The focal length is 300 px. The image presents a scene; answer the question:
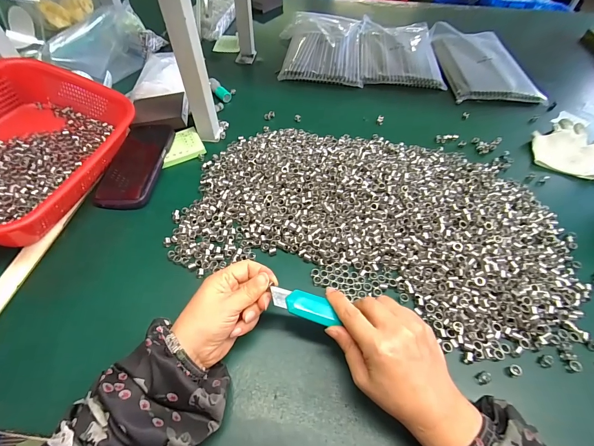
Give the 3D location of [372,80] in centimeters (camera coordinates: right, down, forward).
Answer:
(16.9, -31.9, 66.4)

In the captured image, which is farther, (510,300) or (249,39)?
(249,39)

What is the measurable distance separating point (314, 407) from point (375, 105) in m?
0.558

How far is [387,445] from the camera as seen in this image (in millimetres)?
267

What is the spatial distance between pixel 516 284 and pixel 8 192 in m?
0.654

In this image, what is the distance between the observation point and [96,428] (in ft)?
0.730

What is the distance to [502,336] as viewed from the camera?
1.060 ft

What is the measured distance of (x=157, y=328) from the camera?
26.0 centimetres

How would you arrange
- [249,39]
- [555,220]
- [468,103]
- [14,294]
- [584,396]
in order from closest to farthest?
[584,396] → [14,294] → [555,220] → [468,103] → [249,39]

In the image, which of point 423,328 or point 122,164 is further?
point 122,164

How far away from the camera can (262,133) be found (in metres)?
0.528

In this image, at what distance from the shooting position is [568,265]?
0.377 m

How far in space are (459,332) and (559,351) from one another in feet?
0.353

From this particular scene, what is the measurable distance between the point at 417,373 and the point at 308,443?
0.391ft

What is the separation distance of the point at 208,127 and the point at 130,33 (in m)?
0.421

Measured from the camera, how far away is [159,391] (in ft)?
0.767

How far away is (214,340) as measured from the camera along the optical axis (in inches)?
10.38

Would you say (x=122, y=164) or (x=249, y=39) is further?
(x=249, y=39)

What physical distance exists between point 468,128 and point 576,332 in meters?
0.384

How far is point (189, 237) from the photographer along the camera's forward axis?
1.285ft

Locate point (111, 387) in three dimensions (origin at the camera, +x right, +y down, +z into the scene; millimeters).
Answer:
(-146, 130, 235)

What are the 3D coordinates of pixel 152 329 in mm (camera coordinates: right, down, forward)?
(-125, 92, 256)

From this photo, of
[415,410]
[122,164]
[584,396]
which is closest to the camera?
[415,410]
